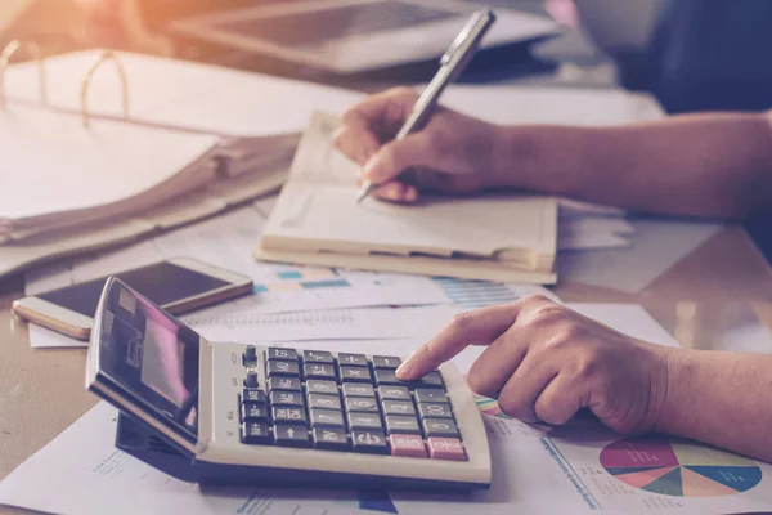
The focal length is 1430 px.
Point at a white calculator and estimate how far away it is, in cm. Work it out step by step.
Location: (279, 410)
Edge pixels: (86, 371), (488, 456)
Size in pixels = sqrt((488 - 86)^2 + (456 - 371)^2) = 411 px
Physical size: about 16.7 cm
Distance from the camera = focal length * physical size / size in pixels = 1430 * 16.7 / 411 = 58.1 cm
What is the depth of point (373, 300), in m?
0.728
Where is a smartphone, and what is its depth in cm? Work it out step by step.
Location: (147, 281)
Edge pixels: (18, 314), (247, 278)
Size in pixels = sqrt((247 - 18)^2 + (314 - 278)^2) = 232 px
Physical size: about 11.4 cm
Distance from the camera = focal length * physical size / size in pixels = 1430 * 11.4 / 232 = 70.3 cm
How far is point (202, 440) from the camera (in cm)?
56.3
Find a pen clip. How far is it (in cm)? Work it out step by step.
Location: (463, 35)
Edge pixels: (440, 63), (485, 9)
Size in pixels = sqrt((485 - 440)^2 + (63 - 9)^2) = 70 px
Physical size: about 4.1 cm
Distance from the camera = focal length * physical size / size in pixels = 1430 * 4.1 / 70 = 83.8 cm
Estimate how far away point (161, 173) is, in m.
0.813
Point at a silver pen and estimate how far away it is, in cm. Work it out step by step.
Location: (441, 79)
Edge pixels: (357, 202), (488, 9)
Size in pixels = sqrt((488 - 357)^2 + (202 - 9)^2) = 233 px
Physical size: about 13.3 cm
Distance from the camera = focal length * physical size / size in pixels = 1430 * 13.3 / 233 = 81.6 cm
